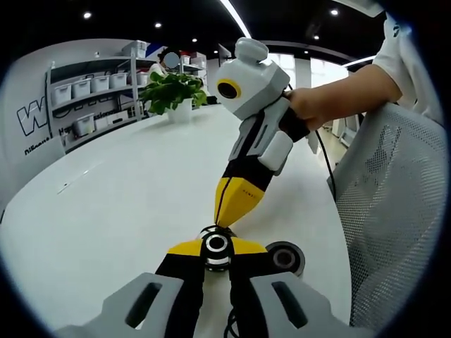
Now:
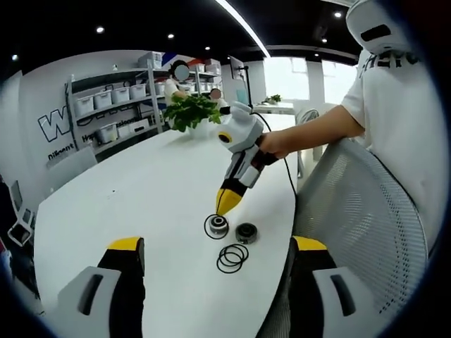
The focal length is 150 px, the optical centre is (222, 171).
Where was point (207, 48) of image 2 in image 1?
[194, 40]
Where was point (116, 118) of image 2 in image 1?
[95, 110]
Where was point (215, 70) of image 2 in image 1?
[200, 63]
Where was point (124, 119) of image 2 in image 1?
[103, 111]
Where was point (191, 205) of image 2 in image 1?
[160, 204]
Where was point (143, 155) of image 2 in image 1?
[112, 142]
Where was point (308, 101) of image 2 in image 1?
hidden
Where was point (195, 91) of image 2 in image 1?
hidden
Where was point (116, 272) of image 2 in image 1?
on the gripper
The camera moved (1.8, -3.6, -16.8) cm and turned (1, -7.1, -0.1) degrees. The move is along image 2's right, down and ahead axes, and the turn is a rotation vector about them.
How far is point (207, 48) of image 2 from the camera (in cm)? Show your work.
Same point in image 1: (194, 40)
Lens distortion: too large to triangulate
Depth by eye ≈ 335.5 cm
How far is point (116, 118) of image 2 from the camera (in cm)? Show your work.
Same point in image 1: (95, 110)
Lens distortion: too large to triangulate
Depth by eye ≈ 209.8 cm
